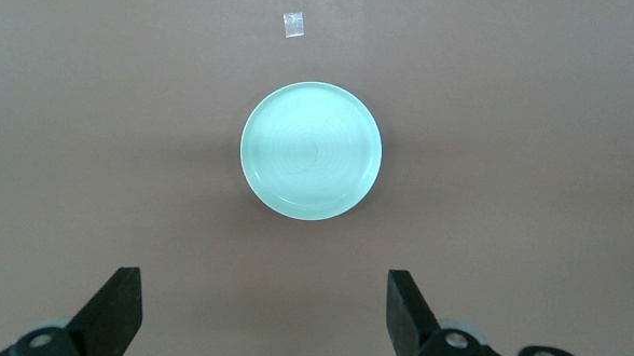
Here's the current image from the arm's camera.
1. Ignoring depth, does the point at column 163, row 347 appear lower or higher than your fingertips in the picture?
lower
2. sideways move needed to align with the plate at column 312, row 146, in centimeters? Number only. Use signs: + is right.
+3.6
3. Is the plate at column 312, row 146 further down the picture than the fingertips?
no
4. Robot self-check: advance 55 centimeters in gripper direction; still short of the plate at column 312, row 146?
no
